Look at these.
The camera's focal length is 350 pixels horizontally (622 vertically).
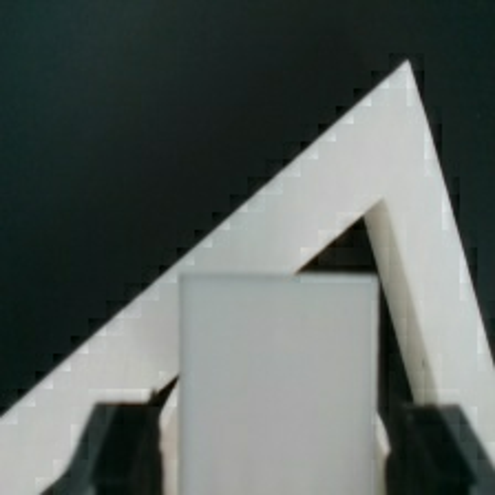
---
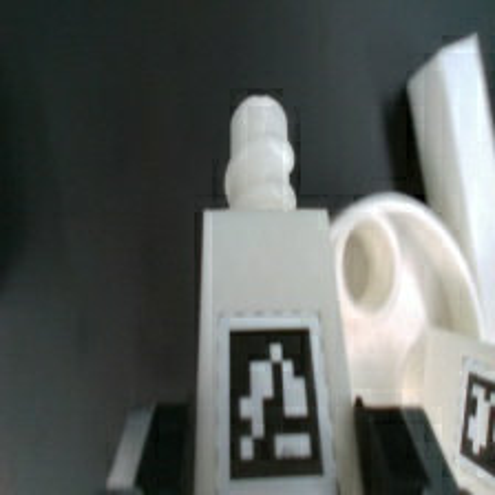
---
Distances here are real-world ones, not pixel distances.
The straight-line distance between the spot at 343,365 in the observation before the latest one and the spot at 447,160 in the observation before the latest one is 0.117 metres.
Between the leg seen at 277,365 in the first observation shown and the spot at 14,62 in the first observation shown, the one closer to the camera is the leg seen at 277,365 in the first observation shown.
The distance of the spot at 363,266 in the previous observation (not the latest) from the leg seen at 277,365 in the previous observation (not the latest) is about 0.100 metres.
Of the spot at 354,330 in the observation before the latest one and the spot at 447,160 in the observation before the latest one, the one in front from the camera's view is the spot at 354,330 in the observation before the latest one.
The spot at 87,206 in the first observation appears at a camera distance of 0.154 metres.
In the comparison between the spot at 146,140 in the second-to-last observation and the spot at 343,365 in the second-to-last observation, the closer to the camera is the spot at 343,365 in the second-to-last observation.
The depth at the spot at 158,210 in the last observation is 0.182 metres.
